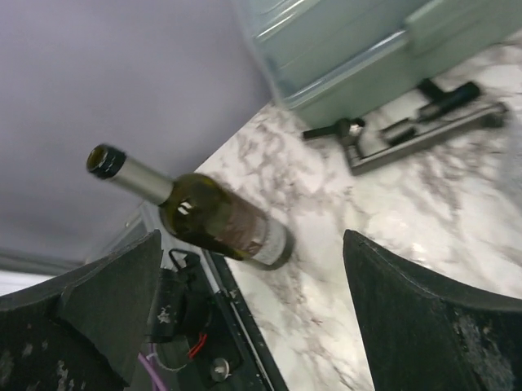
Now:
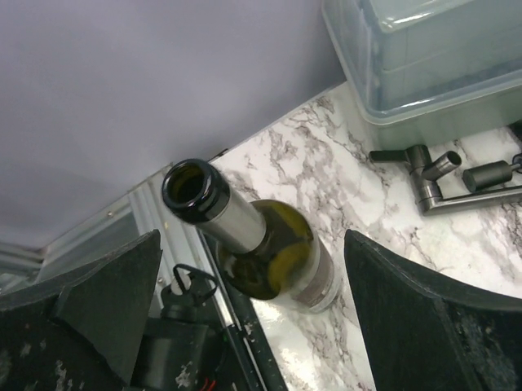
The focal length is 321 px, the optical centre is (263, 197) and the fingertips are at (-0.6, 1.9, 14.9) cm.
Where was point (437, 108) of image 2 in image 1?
[329, 86]
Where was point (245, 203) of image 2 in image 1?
[147, 167]
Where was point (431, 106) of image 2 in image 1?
[323, 85]
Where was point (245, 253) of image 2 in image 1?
[163, 204]
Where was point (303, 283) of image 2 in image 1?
[219, 226]
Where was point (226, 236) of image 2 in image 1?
[140, 190]
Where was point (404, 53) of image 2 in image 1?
[287, 52]
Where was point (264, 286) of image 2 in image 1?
[194, 232]
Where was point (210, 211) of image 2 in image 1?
[112, 169]
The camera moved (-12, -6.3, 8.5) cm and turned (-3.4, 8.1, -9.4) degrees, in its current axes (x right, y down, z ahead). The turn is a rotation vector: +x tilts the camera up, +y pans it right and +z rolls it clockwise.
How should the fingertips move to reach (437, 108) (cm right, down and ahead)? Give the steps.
In image 1: (329, 86)
Lens distortion: small
Without the rotation = (329, 86) rotated by (3.4, -8.1, 9.4) degrees = (302, 76)
Parallax in x = 302 - 437 = -135 px
Pixels from centre = 302 - 263 = 39 px
Depth = (focal length * move right - pixels from centre * move ahead) / parallax = (321 * (-12) - 39 * 8.5) / (-135) = (-3852 - 331.5) / (-135) = -4183.5 / (-135) = 31.0 cm
Right of the camera: about 17.0 cm
Down from the camera: about -8.7 cm
Offset = (right, down, depth) - fingertips = (17.0, -8.7, 31.0) - (-0.6, 1.9, 14.9) = (17.6, -10.6, 16.1) cm
If I closed now, would that point be between the fingertips? no
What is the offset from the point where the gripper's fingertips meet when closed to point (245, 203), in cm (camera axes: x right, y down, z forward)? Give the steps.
In image 1: (147, 167)
Lens distortion: small
Without the rotation = (147, 167) rotated by (3.4, -8.1, 9.4) degrees = (100, 121)
Parallax in x = 100 - 245 = -145 px
Pixels from centre = 100 - 263 = -163 px
Depth = (focal length * move right - pixels from centre * move ahead) / parallax = (321 * (-12) - (-163) * 8.5) / (-145) = (-3852 - (-1385.5)) / (-145) = -2466.5 / (-145) = 17.0 cm
Right of the camera = (x - centre x) * depth / focal length = (245 - 263) * 17.0 / 321 = -1.0 cm
Down from the camera = (y - centre y) * depth / focal length = (203 - 197) * 17.0 / 321 = 0.3 cm
Offset = (right, down, depth) - fingertips = (-1.0, 0.3, 17.0) - (-0.6, 1.9, 14.9) = (-0.4, -1.6, 2.1) cm
If I closed now, would that point be between the fingertips? no
